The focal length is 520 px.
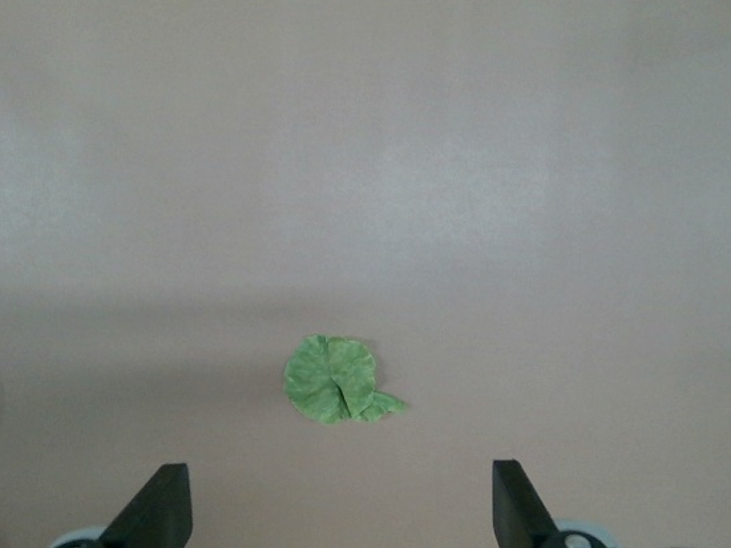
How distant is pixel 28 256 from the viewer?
23.61 inches

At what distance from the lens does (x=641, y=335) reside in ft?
2.016

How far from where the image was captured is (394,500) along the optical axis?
24.53 inches

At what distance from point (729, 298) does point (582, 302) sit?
0.183 meters

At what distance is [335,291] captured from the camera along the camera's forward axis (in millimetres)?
607

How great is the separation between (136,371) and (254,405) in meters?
0.144

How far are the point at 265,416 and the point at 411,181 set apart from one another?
328mm

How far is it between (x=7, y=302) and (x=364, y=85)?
486 millimetres

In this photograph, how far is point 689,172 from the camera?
60.3 centimetres

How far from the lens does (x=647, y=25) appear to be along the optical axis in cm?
59.2

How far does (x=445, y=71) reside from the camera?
1.946 feet

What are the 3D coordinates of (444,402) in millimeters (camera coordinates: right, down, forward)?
(96, 155, 617)

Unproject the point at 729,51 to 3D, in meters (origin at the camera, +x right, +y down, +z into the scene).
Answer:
(0.429, -0.263, 0.595)

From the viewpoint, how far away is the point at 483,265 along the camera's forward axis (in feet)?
1.992

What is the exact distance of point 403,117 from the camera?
595mm

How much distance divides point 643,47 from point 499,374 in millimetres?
421

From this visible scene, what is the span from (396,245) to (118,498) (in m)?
0.452

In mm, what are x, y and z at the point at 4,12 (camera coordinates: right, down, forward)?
(-403, -292, 583)
